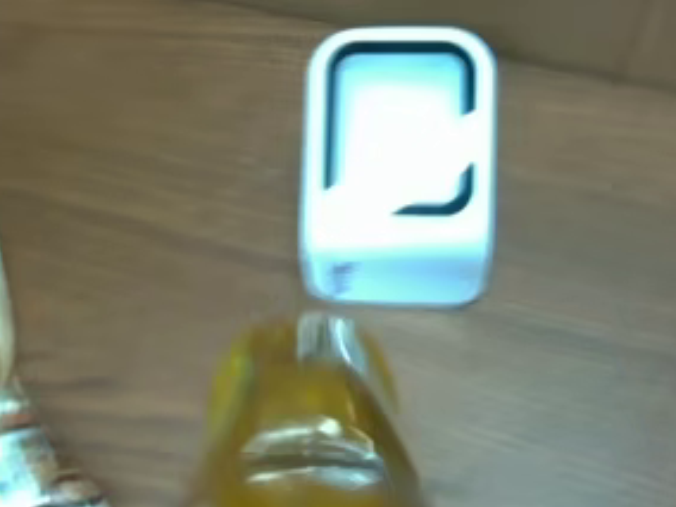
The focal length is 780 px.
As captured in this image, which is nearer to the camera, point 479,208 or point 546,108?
point 479,208

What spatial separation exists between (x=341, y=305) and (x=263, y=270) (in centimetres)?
4.9

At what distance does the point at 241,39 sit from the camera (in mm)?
495

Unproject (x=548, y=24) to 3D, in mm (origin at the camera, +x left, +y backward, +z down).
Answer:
(-118, -441, -128)

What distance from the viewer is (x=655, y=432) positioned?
378mm

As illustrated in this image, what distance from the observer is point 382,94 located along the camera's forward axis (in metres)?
0.37

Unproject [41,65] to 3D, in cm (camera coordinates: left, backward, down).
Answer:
(19.6, -50.1, -12.4)

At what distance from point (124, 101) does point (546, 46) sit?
0.26 m

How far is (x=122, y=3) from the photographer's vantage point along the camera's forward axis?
0.52m

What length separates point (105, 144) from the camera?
47.1cm

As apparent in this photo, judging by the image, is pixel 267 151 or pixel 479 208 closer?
pixel 479 208

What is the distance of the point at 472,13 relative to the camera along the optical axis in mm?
453

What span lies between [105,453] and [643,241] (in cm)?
30.4

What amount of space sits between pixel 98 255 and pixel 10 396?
93mm

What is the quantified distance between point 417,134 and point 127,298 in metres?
0.18

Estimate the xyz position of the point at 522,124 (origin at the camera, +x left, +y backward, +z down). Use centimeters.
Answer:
(-10.6, -45.2, -7.4)

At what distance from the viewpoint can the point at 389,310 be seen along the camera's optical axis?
41.2cm

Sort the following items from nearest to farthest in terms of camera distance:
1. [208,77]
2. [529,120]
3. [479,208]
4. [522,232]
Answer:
[479,208]
[522,232]
[529,120]
[208,77]

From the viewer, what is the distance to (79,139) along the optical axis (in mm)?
474

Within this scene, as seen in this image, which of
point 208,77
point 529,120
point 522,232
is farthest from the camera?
point 208,77

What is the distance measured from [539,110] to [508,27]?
0.05 meters

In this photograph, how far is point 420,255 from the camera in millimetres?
373
